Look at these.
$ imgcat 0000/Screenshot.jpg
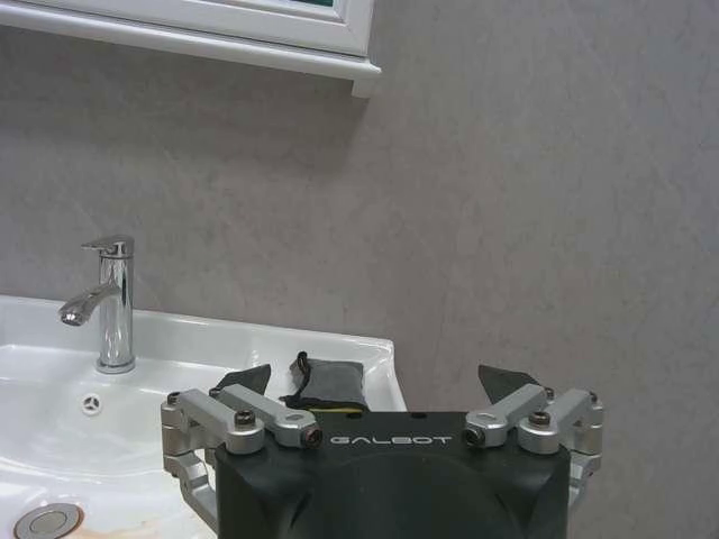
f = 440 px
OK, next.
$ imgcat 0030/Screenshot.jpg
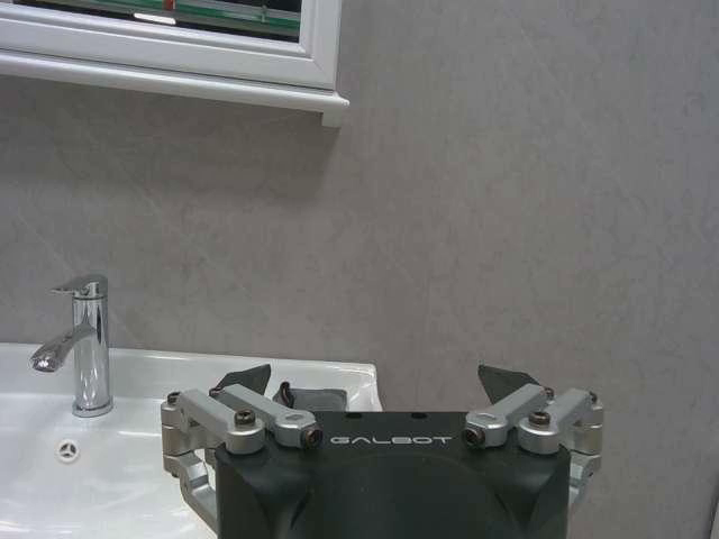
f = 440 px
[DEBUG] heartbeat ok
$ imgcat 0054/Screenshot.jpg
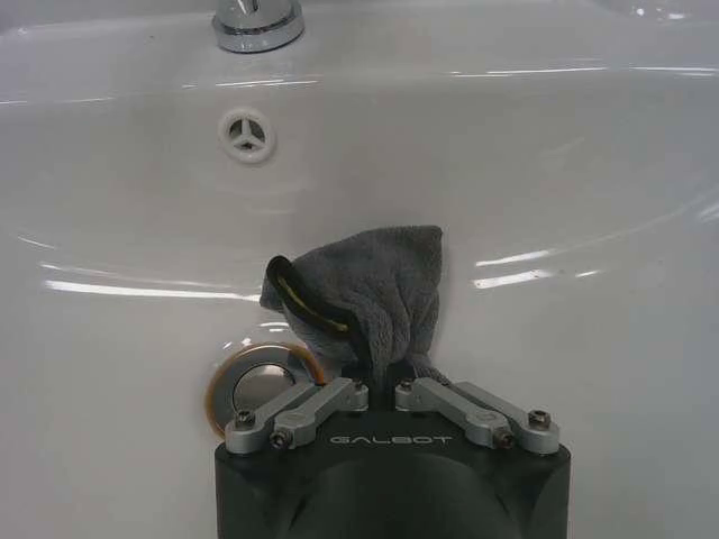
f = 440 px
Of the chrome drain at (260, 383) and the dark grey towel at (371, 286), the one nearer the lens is the dark grey towel.
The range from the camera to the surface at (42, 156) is 23.1 cm.
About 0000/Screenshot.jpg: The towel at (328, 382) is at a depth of 56.2 cm.
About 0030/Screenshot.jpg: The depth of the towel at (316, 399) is 60.1 cm.
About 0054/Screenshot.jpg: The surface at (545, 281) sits 22.3 cm from the camera.
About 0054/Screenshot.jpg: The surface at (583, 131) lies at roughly 20.0 cm from the camera.
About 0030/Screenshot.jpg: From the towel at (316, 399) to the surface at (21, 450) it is 37.3 cm.
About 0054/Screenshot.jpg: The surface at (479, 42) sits 21.3 cm from the camera.
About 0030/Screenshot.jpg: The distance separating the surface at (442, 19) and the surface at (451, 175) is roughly 23.0 cm.
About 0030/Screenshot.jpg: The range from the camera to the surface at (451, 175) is 67.7 cm.
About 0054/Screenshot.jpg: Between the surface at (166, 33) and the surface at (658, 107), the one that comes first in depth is the surface at (658, 107).
